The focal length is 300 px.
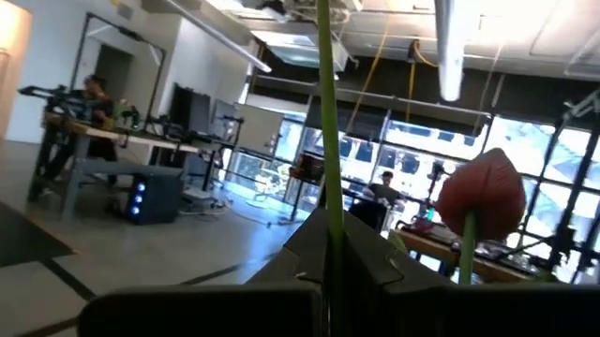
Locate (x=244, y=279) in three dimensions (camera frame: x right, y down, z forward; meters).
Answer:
(-0.483, 0.886, 2.479)

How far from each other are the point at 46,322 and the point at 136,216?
5.196ft

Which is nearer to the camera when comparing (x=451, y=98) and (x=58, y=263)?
(x=58, y=263)

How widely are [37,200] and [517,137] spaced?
5.482 m

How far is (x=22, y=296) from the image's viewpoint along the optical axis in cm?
156.0

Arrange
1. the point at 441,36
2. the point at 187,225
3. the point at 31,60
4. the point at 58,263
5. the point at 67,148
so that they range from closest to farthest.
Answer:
1. the point at 58,263
2. the point at 441,36
3. the point at 67,148
4. the point at 187,225
5. the point at 31,60

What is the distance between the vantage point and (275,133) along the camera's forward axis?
16.560ft

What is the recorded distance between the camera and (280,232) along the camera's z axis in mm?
3994

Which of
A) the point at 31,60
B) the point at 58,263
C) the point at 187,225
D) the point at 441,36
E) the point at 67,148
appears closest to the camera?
the point at 58,263

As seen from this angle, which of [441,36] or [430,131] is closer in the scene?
[441,36]

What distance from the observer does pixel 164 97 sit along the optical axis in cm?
427.8

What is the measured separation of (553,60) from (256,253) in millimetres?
4132

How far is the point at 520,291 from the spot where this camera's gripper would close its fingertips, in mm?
77

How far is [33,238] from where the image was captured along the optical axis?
2.124 metres

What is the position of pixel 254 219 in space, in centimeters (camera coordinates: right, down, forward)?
(-67.9, 67.3, 424.2)

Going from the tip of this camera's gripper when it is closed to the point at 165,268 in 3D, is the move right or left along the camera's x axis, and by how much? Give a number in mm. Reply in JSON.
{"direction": "left", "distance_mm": 1044}

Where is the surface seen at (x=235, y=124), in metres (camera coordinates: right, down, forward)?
(-0.921, -0.647, 4.150)

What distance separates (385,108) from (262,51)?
87.93 inches

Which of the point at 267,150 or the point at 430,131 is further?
the point at 267,150

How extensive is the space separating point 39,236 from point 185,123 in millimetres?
1887

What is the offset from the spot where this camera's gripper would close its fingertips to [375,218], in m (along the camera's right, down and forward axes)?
(0.919, 0.590, 3.797)

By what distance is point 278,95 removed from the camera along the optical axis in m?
5.205

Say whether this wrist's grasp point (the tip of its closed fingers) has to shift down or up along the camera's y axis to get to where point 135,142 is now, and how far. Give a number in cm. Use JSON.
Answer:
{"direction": "up", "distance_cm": 29.8}

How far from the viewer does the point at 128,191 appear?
9.927 ft

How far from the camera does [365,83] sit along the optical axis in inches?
185.17

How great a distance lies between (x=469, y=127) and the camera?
419.9 cm

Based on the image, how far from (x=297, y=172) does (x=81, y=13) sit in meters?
3.582
